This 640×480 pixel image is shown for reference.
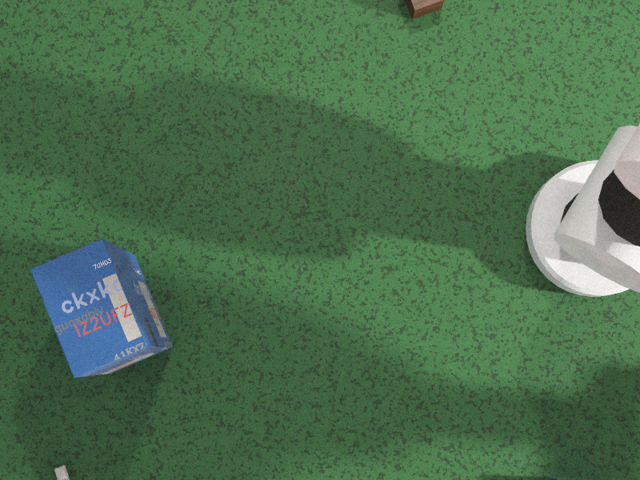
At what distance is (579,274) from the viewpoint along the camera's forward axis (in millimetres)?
1063

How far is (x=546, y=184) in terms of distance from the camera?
1.074 m

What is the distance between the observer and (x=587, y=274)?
1.063 m

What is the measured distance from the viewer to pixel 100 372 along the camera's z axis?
998 millimetres

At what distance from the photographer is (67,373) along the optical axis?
1086mm

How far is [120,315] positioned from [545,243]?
1.338 ft

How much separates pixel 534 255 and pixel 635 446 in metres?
0.208

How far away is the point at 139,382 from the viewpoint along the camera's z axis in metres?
1.085

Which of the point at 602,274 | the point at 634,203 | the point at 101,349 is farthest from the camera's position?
the point at 602,274

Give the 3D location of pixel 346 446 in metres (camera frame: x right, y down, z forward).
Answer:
(0.025, 0.198, 1.081)

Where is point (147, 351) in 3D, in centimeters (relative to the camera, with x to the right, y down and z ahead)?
(-15.2, 9.8, 99.1)

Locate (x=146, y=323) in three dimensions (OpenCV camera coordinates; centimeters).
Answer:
(-15.0, 7.2, 97.0)

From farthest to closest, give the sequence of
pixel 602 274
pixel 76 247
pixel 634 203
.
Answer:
1. pixel 76 247
2. pixel 602 274
3. pixel 634 203

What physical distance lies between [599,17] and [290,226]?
0.373 metres

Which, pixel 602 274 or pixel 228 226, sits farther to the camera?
pixel 228 226

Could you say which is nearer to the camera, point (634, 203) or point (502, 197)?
point (634, 203)

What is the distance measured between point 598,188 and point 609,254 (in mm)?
59

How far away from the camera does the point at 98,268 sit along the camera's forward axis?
92.5cm

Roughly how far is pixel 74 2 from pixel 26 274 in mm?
275

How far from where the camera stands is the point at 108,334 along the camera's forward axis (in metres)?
0.920

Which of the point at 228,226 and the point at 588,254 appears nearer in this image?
the point at 588,254

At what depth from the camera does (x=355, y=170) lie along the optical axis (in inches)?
43.56

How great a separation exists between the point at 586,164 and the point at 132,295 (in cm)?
44.6
